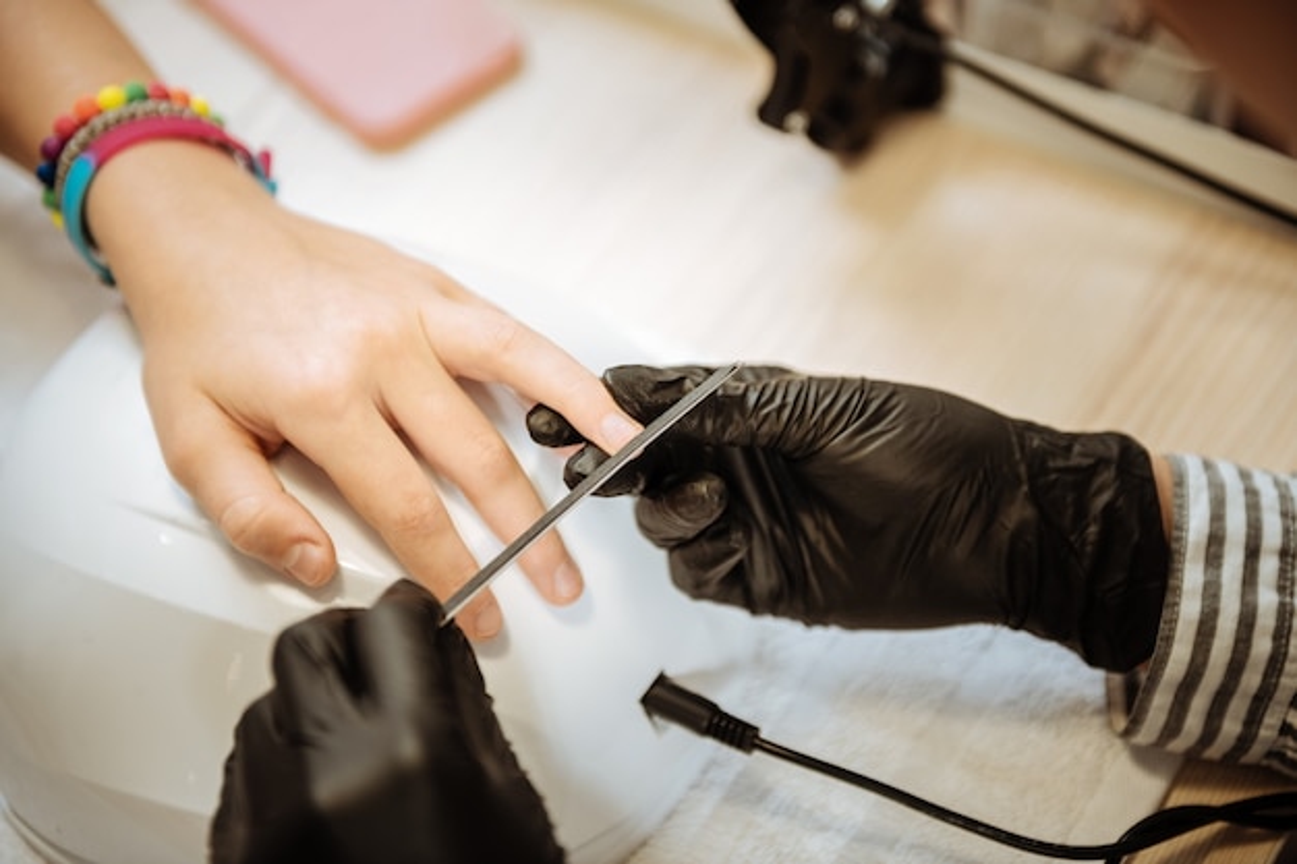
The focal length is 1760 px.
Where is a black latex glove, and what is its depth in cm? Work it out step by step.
Position in the image: (889, 510)
Endpoints: (535, 436), (1163, 566)
Size in pixels = sqrt((1163 - 535)^2 + (566 - 436)^2) = 641 px
True size: about 19.6 cm
Depth = focal length * true size / size in pixels = 1760 * 19.6 / 641 = 53.8 cm
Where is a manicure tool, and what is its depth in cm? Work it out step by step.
Position in the image: (585, 490)
Endpoints: (442, 614), (740, 363)
Size in pixels = sqrt((740 - 442)^2 + (614 - 363)^2) = 390 px
True size: about 10.5 cm
Depth = focal length * true size / size in pixels = 1760 * 10.5 / 390 = 47.4 cm
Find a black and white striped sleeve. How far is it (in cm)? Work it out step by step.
Position in the image: (1227, 622)
Endpoints: (1215, 759), (1235, 469)
Size in pixels = sqrt((1235 - 1215)^2 + (759 - 469)^2) = 291 px
True size: about 8.7 cm
Depth = focal length * true size / size in pixels = 1760 * 8.7 / 291 = 52.6 cm
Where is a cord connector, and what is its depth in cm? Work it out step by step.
Position in the image: (697, 713)
Endpoints: (645, 690), (755, 742)
Size in pixels = sqrt((755 - 645)^2 + (742 - 690)^2) = 122 px
True size: about 3.6 cm
Depth = focal length * true size / size in pixels = 1760 * 3.6 / 122 = 51.9 cm
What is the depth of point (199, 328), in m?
0.535
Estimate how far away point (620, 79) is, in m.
0.751
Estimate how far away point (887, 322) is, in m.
0.656
